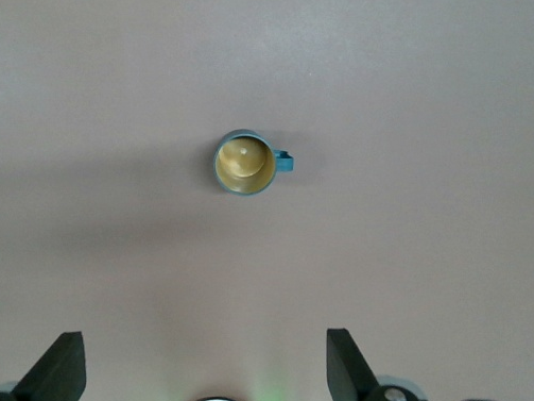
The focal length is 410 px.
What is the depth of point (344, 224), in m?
0.64
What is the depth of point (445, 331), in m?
0.69
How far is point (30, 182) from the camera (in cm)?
63.1
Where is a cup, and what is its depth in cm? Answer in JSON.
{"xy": [247, 164], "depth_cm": 60.5}
